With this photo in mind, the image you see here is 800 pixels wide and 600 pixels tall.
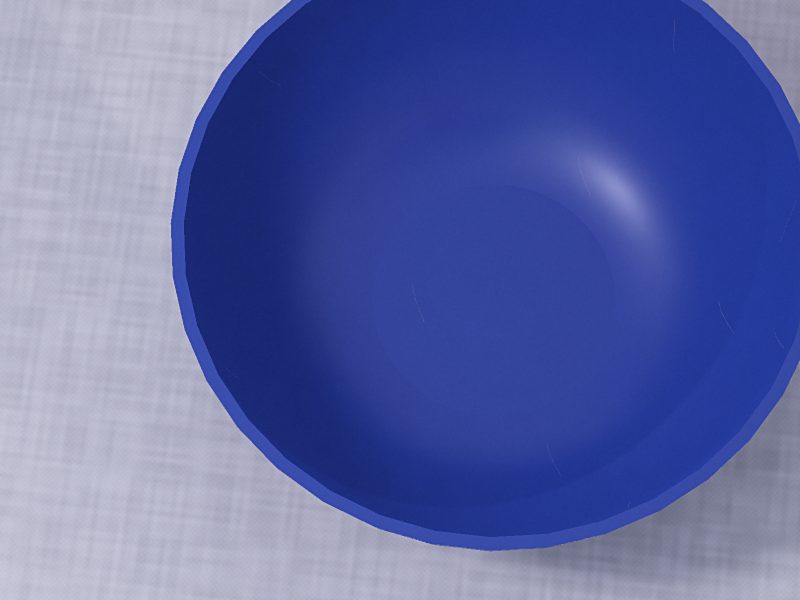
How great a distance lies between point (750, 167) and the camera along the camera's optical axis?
71.6cm

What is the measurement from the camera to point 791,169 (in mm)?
699

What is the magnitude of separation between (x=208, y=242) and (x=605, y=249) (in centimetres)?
10.1

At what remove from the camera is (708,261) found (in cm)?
72.8

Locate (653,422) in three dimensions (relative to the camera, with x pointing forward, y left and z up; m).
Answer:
(0.717, -0.060, -0.029)

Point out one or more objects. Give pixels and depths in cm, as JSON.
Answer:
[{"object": "bowl", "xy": [493, 258], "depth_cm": 74.1}]

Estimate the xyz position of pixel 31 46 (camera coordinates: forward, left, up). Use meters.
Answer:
(0.764, 0.093, 0.064)

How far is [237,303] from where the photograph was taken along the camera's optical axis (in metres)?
0.714

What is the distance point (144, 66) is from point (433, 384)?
0.112 meters

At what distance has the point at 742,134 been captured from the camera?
716 mm

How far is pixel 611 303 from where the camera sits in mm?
737

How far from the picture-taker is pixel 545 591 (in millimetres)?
719

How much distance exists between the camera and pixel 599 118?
0.741m

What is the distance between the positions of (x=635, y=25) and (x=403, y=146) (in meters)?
0.066

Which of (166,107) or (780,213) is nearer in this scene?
(780,213)

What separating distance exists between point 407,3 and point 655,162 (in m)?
0.072
